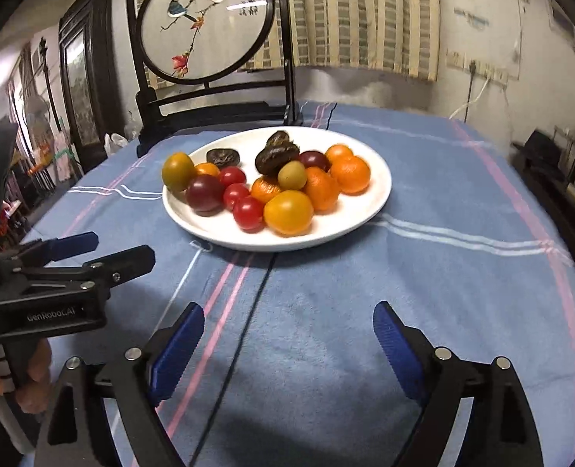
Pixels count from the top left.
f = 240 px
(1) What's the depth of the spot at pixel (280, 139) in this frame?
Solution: About 30.1 centimetres.
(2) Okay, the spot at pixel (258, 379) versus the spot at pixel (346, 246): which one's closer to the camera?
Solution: The spot at pixel (258, 379).
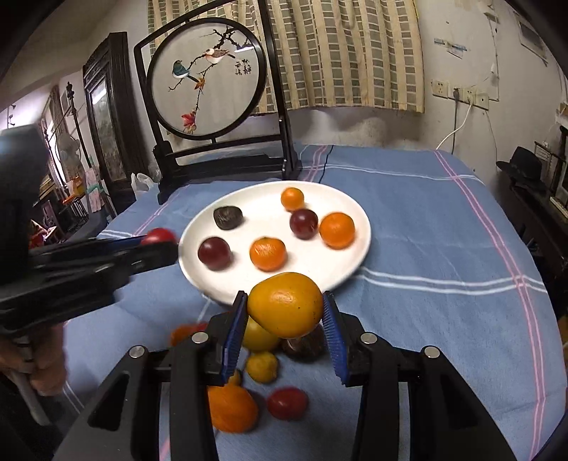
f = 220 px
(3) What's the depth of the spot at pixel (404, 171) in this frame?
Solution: About 43.1 centimetres.
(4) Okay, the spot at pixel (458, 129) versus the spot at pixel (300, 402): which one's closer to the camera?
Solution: The spot at pixel (300, 402).
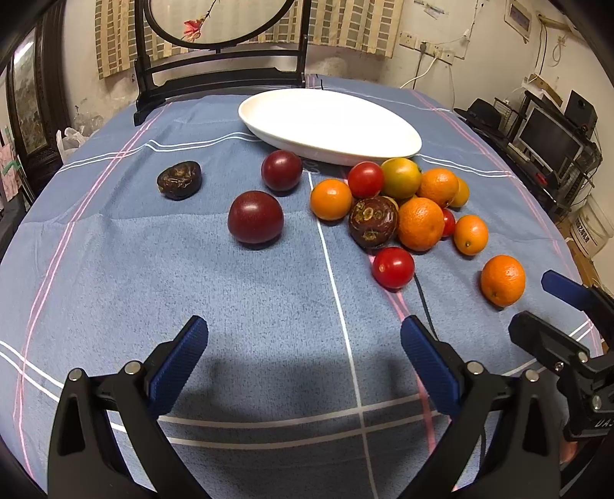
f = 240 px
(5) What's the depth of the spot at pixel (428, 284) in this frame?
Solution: About 16.7 centimetres.
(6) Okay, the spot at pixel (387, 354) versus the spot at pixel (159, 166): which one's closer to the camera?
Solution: The spot at pixel (387, 354).
